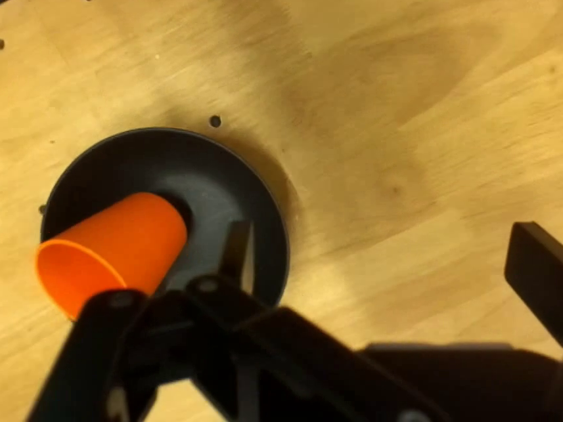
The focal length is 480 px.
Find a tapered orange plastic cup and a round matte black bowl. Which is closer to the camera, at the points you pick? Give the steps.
Tapered orange plastic cup: at (115, 252), depth ≈ 29.3 cm
Round matte black bowl: at (167, 161), depth ≈ 36.4 cm
Depths: 29.3 < 36.4
Closer to the camera: tapered orange plastic cup
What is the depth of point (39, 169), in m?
0.388
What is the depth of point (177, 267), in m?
0.393
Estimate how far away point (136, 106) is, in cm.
37.5
